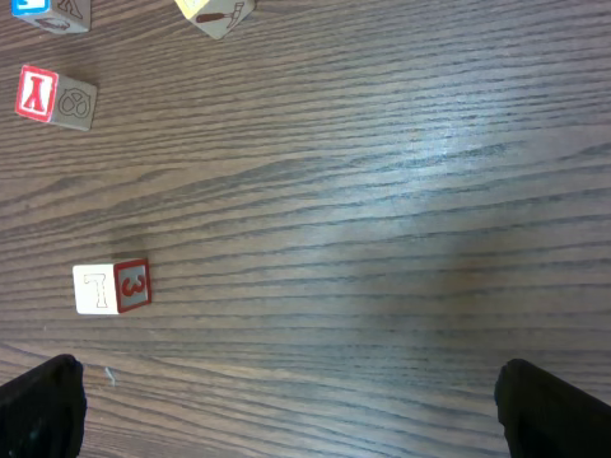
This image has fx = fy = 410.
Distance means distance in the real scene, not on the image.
### Work out how far pixel <94, 169> is from pixel <293, 242>. No need to be exact.
15 cm

### What's the 3D distance pixel <180, 211> to pixel <224, 414>? No need to be exact.
13 cm

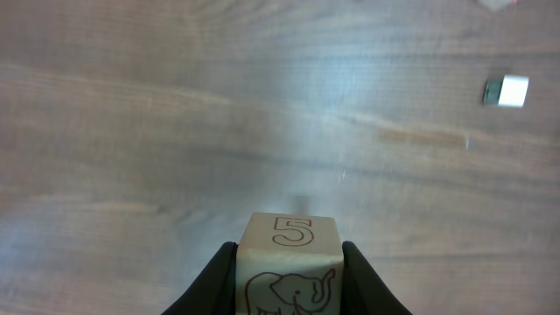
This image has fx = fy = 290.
### Work out how far pixel <77, 165> is from pixel <381, 211>. No need to be exact.
42 cm

### What's the 3D distance pixel <194, 216> to pixel <432, 74>? No need to be exact.
37 cm

